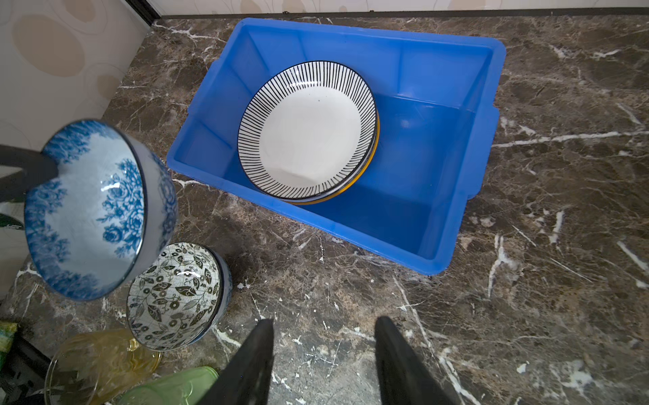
As the camera sees it, getting the blue floral bowl at column 100, row 215 to the blue plastic bin at column 431, row 76 takes a move of 33.5 centimetres right, 16.4 centimetres up and 10.0 centimetres forward.
As the camera sees it, getting the blue plastic bin at column 431, row 76 to the striped-rim white plate at column 309, row 121 takes a move of 16.2 centimetres left, 3.8 centimetres down and 5.4 centimetres forward.
